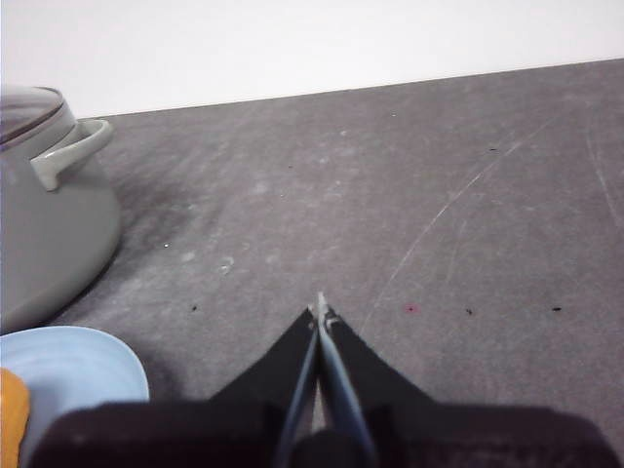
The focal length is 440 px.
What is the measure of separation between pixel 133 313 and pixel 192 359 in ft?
0.26

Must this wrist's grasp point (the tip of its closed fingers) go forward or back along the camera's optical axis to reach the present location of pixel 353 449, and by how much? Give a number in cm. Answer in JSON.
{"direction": "back", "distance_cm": 5.4}

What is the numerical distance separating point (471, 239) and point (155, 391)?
25.0 centimetres

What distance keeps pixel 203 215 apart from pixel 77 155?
6.10 inches

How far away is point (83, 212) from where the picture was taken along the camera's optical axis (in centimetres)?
33.4

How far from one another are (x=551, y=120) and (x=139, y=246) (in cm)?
46.7

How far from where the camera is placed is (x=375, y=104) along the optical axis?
0.65 meters

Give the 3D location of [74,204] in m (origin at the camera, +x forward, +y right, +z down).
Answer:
(0.325, -0.180, -0.021)

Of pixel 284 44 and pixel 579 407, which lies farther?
pixel 284 44

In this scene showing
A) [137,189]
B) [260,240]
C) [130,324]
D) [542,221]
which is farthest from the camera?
[137,189]

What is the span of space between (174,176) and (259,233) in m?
0.20

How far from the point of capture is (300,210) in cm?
42.6

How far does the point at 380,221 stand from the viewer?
1.267ft

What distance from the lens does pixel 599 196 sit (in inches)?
14.46

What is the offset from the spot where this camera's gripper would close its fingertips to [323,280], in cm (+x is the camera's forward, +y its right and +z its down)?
(19.9, 0.3, 1.0)

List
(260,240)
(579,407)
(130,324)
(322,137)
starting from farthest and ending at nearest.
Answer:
(322,137) → (260,240) → (130,324) → (579,407)

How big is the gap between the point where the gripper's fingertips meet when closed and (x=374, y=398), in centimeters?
5.5

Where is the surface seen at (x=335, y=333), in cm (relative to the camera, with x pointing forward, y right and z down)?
(10.7, 0.4, 2.5)

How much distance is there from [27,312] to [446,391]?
280mm

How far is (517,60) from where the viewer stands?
67.8 centimetres

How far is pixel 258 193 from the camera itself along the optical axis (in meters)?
0.47

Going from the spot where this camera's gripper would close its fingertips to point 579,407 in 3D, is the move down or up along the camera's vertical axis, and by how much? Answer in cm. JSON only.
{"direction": "down", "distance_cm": 6.1}

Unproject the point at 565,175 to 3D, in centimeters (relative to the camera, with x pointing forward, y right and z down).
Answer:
(40.2, 22.3, -5.2)

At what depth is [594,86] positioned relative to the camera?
0.58 metres

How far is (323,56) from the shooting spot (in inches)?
27.91

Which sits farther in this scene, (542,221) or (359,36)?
(359,36)

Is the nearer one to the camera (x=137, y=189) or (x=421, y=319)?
(x=421, y=319)
